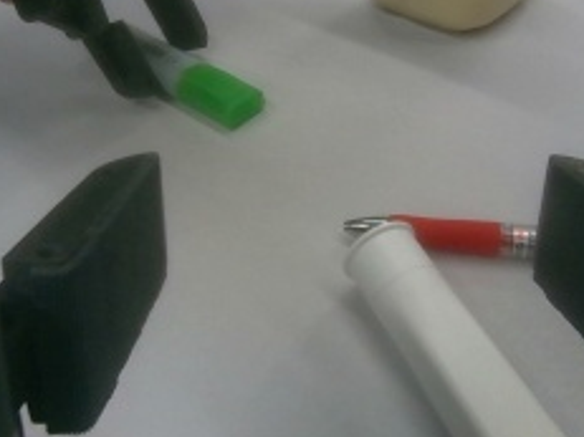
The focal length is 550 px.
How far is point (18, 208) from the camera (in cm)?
23.2
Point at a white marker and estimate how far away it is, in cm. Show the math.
Location: (443, 344)
Opposite edges: (414, 383), (483, 331)
Size in the image = sqrt((483 - 414)^2 + (383 - 331)^2) = 86 px
True size ≈ 2.4 cm
Depth = focal length * true size / size in the image = 550 * 2.4 / 86 = 15.3 cm
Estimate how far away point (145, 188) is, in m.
0.085
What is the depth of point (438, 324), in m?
0.155
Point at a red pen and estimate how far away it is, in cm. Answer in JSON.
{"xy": [474, 233], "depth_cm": 19.1}
